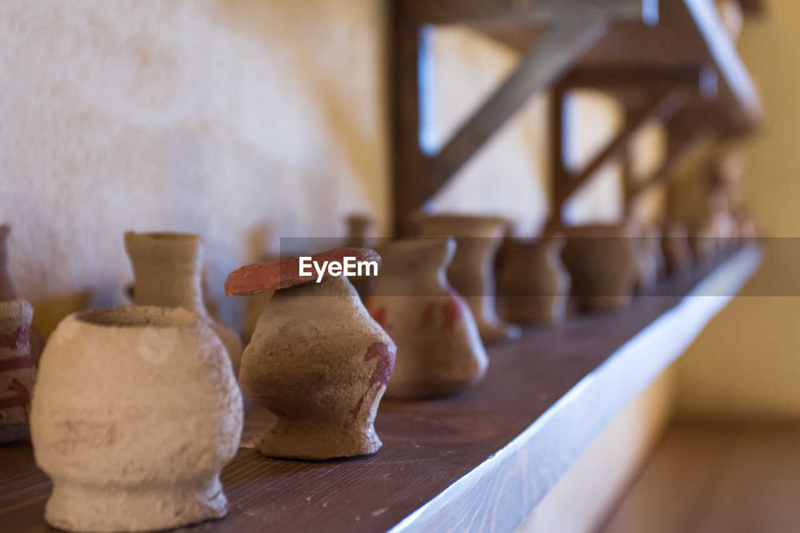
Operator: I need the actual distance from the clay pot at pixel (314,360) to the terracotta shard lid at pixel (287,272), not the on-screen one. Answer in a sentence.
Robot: In the real scene, the clay pot at pixel (314,360) and the terracotta shard lid at pixel (287,272) are separated by 47 millimetres, point to point.
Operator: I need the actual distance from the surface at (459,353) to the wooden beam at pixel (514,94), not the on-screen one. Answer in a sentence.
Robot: In the real scene, the surface at (459,353) and the wooden beam at pixel (514,94) are separated by 471 millimetres, point to point.
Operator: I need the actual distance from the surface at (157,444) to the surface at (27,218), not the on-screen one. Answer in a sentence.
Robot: In the real scene, the surface at (157,444) and the surface at (27,218) are separated by 290 millimetres, point to point.
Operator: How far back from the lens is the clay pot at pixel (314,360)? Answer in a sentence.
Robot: The range from the camera to the clay pot at pixel (314,360) is 605 millimetres.
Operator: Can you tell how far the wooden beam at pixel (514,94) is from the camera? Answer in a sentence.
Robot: From the lens, the wooden beam at pixel (514,94) is about 1194 millimetres away.
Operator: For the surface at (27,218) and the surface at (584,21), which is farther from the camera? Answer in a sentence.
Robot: Of the surface at (27,218) and the surface at (584,21), the camera is farther from the surface at (584,21).
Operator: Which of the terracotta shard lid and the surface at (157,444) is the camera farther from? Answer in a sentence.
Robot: Of the terracotta shard lid and the surface at (157,444), the one sitting further away is the terracotta shard lid.
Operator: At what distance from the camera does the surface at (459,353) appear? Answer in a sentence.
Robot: The surface at (459,353) appears at a camera distance of 785 millimetres.
